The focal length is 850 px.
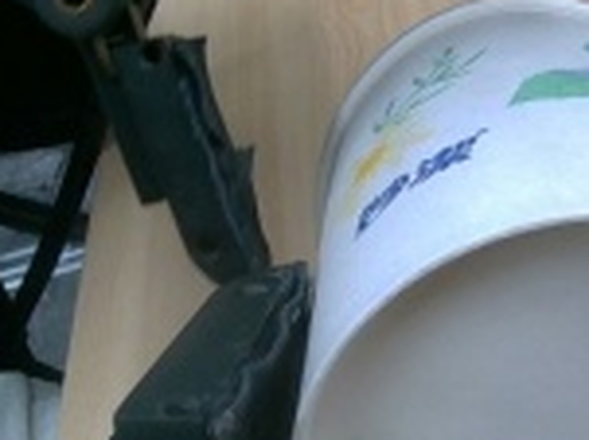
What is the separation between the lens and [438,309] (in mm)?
69

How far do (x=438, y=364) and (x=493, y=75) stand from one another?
3.5 centimetres

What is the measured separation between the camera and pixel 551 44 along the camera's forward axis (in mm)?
95

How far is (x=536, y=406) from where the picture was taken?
0.069 metres

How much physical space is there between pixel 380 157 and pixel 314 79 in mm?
297

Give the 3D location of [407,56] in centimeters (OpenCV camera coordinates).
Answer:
(1.5, -2.1, 11.2)

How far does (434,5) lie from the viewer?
0.393m

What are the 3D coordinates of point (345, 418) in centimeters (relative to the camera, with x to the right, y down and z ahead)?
(0.4, 1.7, 7.3)

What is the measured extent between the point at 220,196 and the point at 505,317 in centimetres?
6.5

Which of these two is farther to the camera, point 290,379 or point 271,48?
point 271,48

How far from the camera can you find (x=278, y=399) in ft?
0.266

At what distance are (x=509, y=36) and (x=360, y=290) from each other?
0.043 meters

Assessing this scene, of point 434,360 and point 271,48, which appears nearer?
point 434,360

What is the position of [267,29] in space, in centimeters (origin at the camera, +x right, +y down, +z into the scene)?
(-1.0, -9.1, 42.4)

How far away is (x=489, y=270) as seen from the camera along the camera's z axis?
0.219 ft

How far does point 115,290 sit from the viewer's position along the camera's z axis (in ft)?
1.077

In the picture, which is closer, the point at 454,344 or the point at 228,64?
the point at 454,344

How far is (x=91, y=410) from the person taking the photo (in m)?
0.290

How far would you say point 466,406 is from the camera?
0.232 feet

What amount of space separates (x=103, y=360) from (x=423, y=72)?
9.01 inches
